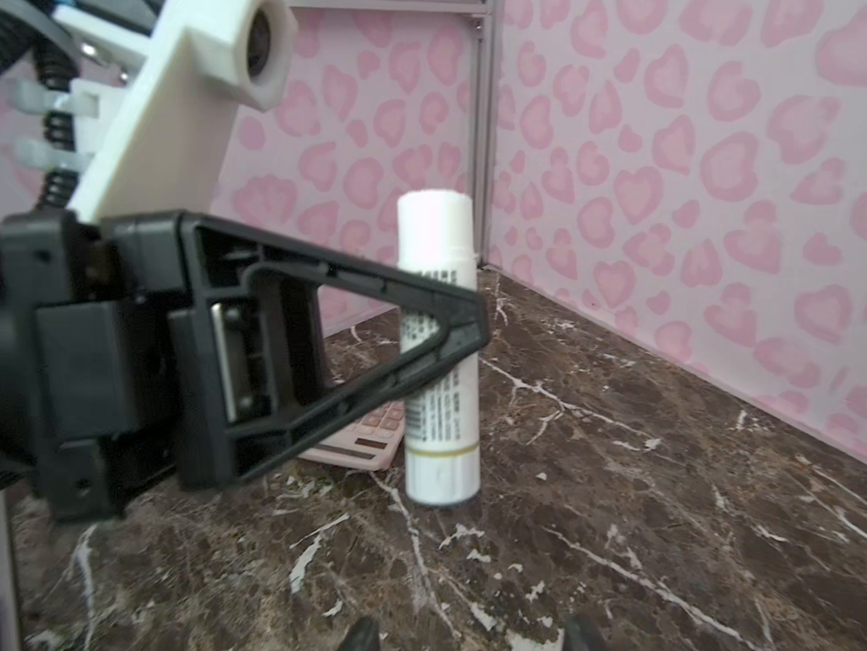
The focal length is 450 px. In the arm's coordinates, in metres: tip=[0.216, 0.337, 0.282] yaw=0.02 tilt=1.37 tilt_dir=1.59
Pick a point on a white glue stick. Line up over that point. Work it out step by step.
White glue stick: pixel (436, 215)
Going straight down, the gripper lands: below the picture
Gap right in the picture ≈ -0.009 m
Gap up in the picture ≈ 0.084 m
Picture right, in the arm's axes = (cos(yaw), sin(yaw)) = (cos(0.02), sin(0.02)) = (1.000, 0.020)
Picture up, in the arm's axes = (-sin(yaw), cos(yaw)) = (-0.020, 1.000)
Move = gap right × picture right + gap up × picture up = -0.009 × (1.000, 0.020) + 0.084 × (-0.020, 1.000) = (-0.011, 0.084) m
New position = tip + move = (0.216, 0.337) + (-0.011, 0.084) = (0.205, 0.421) m
Distance to move = √((-0.011)² + 0.084²) = 0.085 m
Lined up before moving (within 0.02 m)? 0.085 ≥ 0.02, so no
